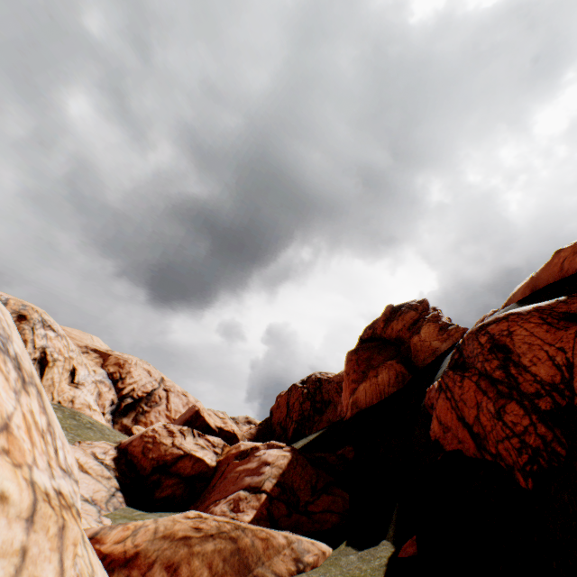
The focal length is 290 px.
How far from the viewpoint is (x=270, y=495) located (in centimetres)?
1284

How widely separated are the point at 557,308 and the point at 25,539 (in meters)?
12.5

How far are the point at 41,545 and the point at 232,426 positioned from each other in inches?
883

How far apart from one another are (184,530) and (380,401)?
17.9 meters

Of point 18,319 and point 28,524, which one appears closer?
point 28,524

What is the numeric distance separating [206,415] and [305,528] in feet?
44.8

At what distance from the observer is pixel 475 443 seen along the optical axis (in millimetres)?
8914

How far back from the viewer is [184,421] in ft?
71.4

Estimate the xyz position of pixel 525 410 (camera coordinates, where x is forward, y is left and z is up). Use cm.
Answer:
(770, -631, -326)

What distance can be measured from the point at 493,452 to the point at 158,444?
17929mm

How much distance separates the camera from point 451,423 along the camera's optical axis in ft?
33.4

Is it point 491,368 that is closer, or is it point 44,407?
point 44,407

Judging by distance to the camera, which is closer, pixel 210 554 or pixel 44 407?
pixel 44 407

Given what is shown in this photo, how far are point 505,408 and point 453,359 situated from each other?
10.4 ft

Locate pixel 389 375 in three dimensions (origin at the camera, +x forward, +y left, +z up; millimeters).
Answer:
(23375, -8145, -7049)

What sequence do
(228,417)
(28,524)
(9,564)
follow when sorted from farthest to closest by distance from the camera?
(228,417)
(28,524)
(9,564)

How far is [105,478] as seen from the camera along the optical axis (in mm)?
15469

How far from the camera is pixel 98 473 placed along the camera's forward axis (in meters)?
15.4

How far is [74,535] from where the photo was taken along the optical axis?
3.33m

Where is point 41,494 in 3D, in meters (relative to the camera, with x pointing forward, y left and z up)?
(2.99, 2.57, -2.14)

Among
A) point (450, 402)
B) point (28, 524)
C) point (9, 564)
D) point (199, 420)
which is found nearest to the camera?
point (9, 564)

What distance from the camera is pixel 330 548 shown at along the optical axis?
9266 mm

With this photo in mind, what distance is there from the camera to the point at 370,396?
23750mm
